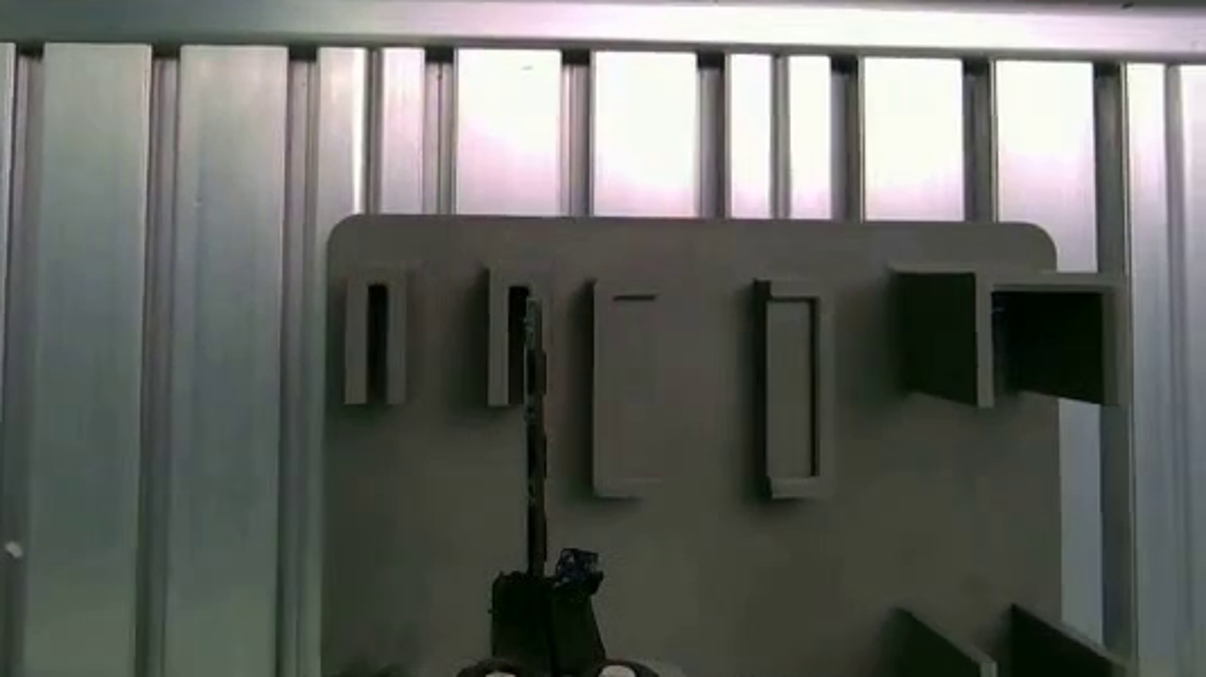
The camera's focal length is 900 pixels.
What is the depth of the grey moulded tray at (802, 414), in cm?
25.5
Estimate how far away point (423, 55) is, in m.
0.260
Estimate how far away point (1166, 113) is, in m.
0.264
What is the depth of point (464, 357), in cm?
24.9
